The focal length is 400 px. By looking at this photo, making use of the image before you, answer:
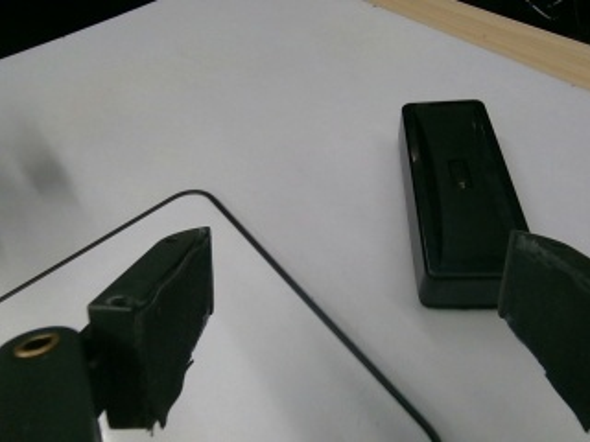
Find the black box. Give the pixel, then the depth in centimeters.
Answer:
(460, 197), 18.9 centimeters

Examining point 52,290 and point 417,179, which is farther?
point 52,290

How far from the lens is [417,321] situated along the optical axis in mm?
183

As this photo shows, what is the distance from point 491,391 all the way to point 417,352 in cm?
3.2

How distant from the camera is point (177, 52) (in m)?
0.376

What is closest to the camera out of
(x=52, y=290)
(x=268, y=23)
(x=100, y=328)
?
(x=100, y=328)

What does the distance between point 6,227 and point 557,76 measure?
41.7 cm

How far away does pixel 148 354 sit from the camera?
0.066 metres

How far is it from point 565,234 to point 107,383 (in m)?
0.217

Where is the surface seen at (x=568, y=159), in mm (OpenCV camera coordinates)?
(165, -37, 231)

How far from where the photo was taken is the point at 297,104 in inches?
11.84

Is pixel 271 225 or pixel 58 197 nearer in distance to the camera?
pixel 271 225

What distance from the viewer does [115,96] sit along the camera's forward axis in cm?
34.3

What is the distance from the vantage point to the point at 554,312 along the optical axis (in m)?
0.077

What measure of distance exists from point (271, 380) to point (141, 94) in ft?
0.876

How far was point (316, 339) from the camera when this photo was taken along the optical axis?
0.594ft

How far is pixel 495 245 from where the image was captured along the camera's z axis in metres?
0.171

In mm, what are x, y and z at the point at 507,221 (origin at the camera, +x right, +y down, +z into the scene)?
(98, 0, 178)
